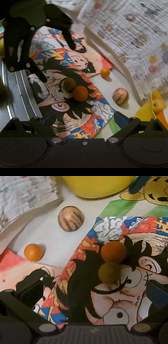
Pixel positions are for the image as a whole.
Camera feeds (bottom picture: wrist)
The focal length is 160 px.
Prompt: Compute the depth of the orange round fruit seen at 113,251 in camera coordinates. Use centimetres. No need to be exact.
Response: roughly 21cm

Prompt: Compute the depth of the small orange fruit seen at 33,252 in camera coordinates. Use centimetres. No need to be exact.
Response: roughly 27cm

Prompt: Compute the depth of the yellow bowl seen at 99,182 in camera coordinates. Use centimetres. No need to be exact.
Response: roughly 31cm

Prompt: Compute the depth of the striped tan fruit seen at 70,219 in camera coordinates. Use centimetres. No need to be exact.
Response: roughly 29cm

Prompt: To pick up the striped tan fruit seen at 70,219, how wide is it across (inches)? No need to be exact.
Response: roughly 2in

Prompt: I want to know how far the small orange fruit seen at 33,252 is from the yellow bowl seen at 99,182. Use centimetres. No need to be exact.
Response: roughly 19cm

